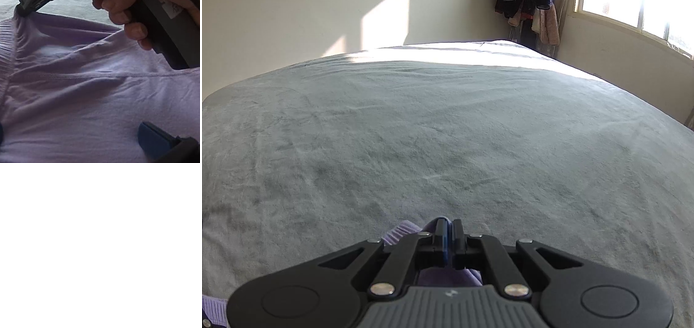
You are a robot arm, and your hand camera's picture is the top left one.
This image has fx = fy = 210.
> What's the camera depth reading for the spot at pixel (51, 60) (centimetres)? Tell me briefly.
The depth is 20.0 cm.
> Can you measure the lavender garment at (100, 100) to the spot at pixel (45, 34) (centimetres)? Tell me briefly.
Estimated: 11.3 cm.
> What's the distance from my viewpoint to the lavender garment at (100, 100) (centimetres)? Tell me briefly.
Approximately 17.6 cm.
> Depth estimate for the spot at pixel (151, 101), please. (in centimetres) Tell me briefly.
Its depth is about 18.2 cm.
> depth of the spot at pixel (157, 58)
(in centimetres) Tell me briefly.
23.3 cm, roughly.
> how far between the spot at pixel (154, 138) and the spot at pixel (14, 45)
(in centimetres) Tell me briefly.
15.9 cm
